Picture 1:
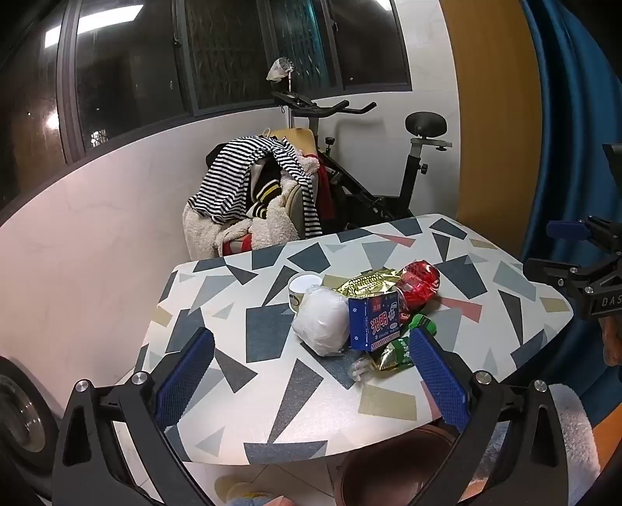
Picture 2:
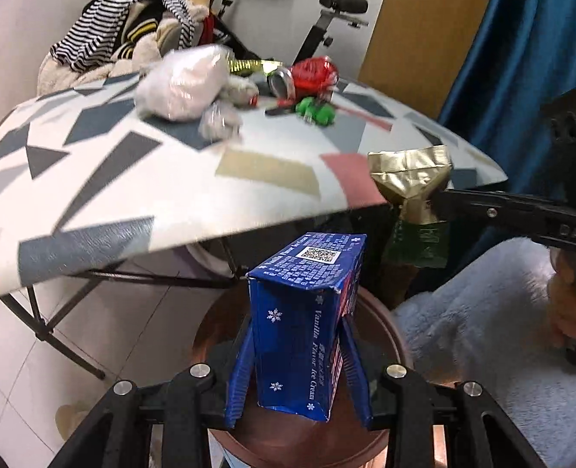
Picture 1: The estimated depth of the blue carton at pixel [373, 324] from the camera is 33 cm.
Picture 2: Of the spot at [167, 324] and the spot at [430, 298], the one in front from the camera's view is the spot at [430, 298].
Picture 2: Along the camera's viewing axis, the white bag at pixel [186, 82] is 24 cm out.
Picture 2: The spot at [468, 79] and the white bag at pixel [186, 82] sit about 77 cm from each other.
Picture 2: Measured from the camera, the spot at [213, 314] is 28 cm away.
